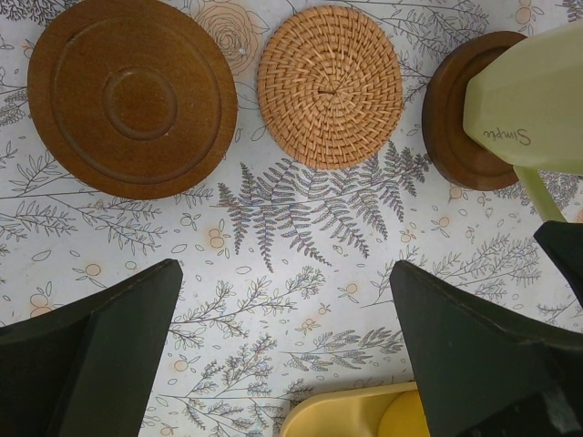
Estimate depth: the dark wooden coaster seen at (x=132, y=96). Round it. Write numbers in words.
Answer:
Twenty centimetres
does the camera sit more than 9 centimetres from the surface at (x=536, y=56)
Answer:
Yes
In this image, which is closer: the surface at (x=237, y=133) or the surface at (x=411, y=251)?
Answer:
The surface at (x=237, y=133)
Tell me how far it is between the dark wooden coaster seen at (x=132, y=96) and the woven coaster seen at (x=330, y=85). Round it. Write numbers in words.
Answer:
Twelve centimetres
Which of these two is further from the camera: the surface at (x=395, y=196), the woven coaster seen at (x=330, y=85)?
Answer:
The surface at (x=395, y=196)
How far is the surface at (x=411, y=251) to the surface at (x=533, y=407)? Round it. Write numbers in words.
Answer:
Twenty-one centimetres
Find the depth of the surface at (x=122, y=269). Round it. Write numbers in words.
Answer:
Twenty-two centimetres
